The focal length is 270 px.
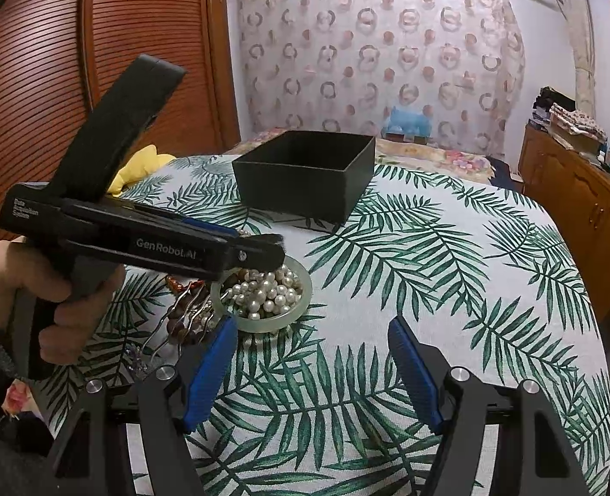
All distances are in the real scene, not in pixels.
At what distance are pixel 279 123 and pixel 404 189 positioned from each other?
2184 mm

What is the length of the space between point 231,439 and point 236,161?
25.0cm

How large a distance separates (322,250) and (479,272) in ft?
0.466

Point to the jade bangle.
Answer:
(268, 323)

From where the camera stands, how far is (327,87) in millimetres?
1852

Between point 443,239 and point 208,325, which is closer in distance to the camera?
point 208,325

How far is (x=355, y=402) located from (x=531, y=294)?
0.176 m

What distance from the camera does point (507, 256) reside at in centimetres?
20.1

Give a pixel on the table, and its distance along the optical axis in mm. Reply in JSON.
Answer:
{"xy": [464, 274], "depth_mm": 193}

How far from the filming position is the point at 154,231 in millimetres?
98

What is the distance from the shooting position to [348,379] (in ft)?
0.460

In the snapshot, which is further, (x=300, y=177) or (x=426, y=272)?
(x=300, y=177)

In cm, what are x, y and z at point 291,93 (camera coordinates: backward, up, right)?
(-198.2, 131.6, -12.3)

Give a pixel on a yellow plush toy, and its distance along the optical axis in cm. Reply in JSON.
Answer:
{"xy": [141, 165], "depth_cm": 65.6}

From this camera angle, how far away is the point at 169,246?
0.340 feet

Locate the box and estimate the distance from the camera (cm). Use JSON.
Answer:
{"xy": [309, 174], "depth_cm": 23.9}

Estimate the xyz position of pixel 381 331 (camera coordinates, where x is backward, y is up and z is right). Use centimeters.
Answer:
(-16.4, -5.5, 5.0)

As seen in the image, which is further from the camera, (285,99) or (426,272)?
(285,99)

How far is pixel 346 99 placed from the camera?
187.2cm

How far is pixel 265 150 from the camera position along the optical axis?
31.9 cm

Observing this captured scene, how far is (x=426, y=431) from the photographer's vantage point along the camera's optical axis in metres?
0.107
